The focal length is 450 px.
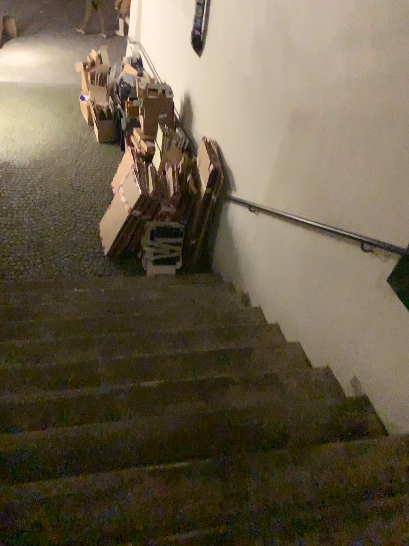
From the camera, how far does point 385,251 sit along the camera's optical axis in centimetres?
220

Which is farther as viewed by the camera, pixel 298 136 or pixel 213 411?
pixel 298 136

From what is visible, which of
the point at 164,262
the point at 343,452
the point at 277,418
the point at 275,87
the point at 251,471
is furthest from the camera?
the point at 164,262

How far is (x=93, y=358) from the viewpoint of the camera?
2869 mm

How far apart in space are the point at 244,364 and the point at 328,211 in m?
1.09

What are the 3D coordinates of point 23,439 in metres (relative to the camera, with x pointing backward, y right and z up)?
(-1.98, -0.79, -0.75)

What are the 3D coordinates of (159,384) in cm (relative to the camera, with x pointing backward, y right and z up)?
(-259, -25, -67)

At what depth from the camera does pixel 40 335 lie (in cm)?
315

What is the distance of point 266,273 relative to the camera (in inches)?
140

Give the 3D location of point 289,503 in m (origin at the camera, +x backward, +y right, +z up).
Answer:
(-1.76, 0.33, -0.92)

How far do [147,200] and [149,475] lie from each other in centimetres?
327

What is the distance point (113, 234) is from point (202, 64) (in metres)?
2.00

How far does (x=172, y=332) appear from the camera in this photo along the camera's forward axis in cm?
333

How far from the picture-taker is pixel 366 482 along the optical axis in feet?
6.20

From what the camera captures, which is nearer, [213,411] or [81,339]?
[213,411]

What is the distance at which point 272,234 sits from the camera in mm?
3416

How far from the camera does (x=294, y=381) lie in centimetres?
268

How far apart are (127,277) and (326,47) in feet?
9.32

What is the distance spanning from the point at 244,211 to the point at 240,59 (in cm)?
124

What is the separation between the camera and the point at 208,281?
4.61 m

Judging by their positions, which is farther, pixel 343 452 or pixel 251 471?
pixel 343 452

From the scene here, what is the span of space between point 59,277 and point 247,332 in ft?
6.67

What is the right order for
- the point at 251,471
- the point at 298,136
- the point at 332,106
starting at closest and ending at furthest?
the point at 251,471 < the point at 332,106 < the point at 298,136
